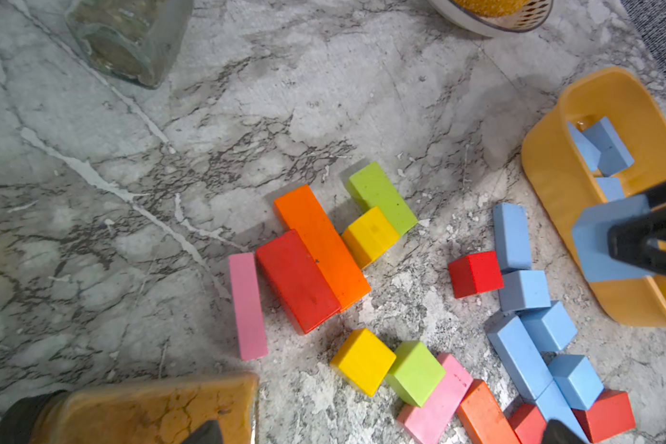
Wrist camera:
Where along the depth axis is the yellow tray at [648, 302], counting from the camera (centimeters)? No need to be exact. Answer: About 28 centimeters
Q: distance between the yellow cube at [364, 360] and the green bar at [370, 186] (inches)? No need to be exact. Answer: About 5 inches
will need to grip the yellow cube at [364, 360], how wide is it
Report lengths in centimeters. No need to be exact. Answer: About 3 centimeters
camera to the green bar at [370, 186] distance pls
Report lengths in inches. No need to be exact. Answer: About 10 inches
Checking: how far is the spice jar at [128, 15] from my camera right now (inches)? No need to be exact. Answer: About 8 inches
